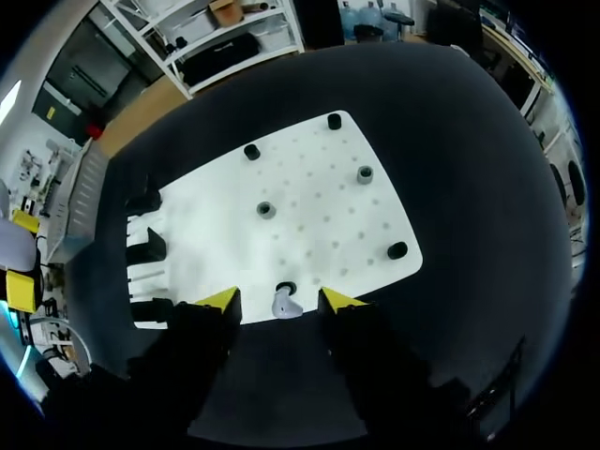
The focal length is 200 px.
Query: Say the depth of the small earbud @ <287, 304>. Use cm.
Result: 10.3 cm
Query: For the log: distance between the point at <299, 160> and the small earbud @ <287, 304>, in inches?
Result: 4.5 in
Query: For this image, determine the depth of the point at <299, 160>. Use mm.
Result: 164 mm
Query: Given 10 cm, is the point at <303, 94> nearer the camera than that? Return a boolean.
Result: false
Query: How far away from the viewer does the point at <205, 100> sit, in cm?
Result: 24.8 cm
